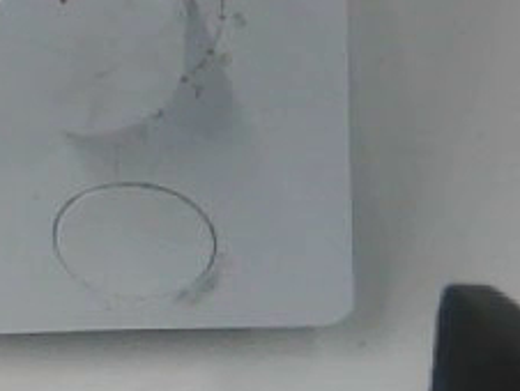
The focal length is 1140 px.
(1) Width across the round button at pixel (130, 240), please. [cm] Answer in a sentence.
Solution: To grasp the round button at pixel (130, 240), the gripper must open about 3.5 cm.
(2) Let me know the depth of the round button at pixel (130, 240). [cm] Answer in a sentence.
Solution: Along the camera's viewing axis, the round button at pixel (130, 240) is 25.0 cm out.
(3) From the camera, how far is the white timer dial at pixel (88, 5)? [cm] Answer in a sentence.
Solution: Measured from the camera, the white timer dial at pixel (88, 5) is 19.5 cm away.
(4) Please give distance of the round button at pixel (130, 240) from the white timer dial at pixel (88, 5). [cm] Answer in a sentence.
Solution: A straight line from the round button at pixel (130, 240) to the white timer dial at pixel (88, 5) would be 7.3 cm long.
